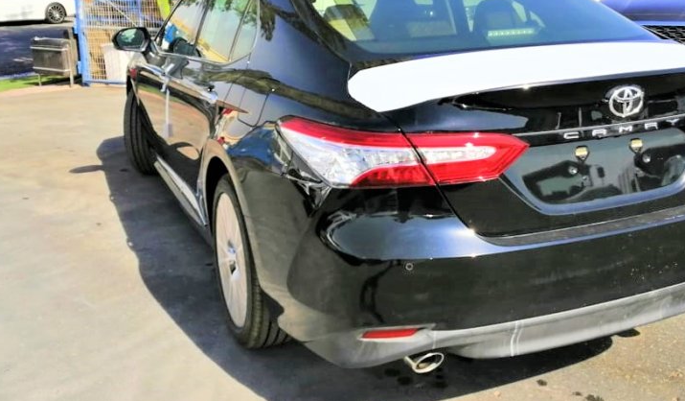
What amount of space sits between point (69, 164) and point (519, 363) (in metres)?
4.68

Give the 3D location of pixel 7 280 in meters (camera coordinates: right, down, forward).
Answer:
(-1.76, 0.42, 4.27)

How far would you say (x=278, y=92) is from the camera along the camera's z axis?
9.33 feet

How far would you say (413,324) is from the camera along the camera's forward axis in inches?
94.5

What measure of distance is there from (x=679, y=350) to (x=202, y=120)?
2319 millimetres

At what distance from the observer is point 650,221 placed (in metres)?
2.54

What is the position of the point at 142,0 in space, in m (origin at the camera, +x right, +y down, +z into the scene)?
(-2.76, -2.76, 10.98)

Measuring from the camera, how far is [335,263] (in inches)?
95.6

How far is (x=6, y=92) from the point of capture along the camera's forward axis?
11134 millimetres

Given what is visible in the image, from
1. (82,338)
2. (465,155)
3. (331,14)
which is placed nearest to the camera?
(465,155)

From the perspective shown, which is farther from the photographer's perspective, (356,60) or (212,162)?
(212,162)

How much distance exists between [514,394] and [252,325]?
1057 mm

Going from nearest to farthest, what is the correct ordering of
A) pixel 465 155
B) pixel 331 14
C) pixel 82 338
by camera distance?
pixel 465 155 → pixel 331 14 → pixel 82 338

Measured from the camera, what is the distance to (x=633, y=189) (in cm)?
254

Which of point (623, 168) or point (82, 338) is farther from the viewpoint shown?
point (82, 338)

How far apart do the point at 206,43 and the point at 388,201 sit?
196 centimetres

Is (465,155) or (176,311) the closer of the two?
(465,155)

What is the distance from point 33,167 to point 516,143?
17.2 ft

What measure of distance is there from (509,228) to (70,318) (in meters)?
2.31

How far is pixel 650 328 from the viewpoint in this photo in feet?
11.4

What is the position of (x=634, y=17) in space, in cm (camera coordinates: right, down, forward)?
(317, -198, 838)

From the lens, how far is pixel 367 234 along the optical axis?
2362mm

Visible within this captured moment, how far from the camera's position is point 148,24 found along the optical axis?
1098 cm
